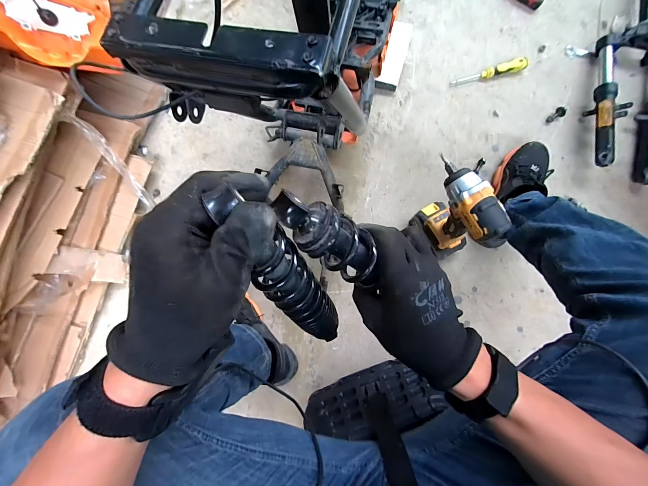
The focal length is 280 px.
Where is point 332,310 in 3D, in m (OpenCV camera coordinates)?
(0.010, 0.085, 0.356)

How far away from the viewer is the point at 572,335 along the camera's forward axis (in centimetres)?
34.9

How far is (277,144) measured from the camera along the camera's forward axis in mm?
752

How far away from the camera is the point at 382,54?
0.698 m

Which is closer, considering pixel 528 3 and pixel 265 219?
pixel 265 219

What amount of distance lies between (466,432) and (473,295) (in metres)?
0.389

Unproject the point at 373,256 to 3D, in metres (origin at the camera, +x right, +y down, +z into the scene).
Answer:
(0.041, 0.011, 0.238)

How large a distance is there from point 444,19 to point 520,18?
20.3 cm

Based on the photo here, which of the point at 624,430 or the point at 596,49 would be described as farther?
the point at 596,49

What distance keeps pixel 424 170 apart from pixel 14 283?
97.7cm

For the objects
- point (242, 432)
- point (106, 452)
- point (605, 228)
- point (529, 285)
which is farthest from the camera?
point (529, 285)

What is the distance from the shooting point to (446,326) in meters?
0.235

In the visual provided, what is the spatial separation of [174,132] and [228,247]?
76.8cm

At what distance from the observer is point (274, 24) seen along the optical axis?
0.791 m

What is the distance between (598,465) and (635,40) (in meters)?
1.043

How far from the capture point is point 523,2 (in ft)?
2.571

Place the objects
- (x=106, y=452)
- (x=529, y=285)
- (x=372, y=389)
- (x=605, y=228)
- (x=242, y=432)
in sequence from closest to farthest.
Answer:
1. (x=106, y=452)
2. (x=242, y=432)
3. (x=605, y=228)
4. (x=372, y=389)
5. (x=529, y=285)

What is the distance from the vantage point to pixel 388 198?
735 millimetres

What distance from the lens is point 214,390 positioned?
40.0 cm

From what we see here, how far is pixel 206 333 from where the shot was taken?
6.72 inches

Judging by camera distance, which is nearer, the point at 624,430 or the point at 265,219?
the point at 265,219

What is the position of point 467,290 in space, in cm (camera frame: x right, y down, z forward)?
(34.9, 11.4, 68.5)

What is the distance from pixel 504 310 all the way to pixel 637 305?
39.2 centimetres
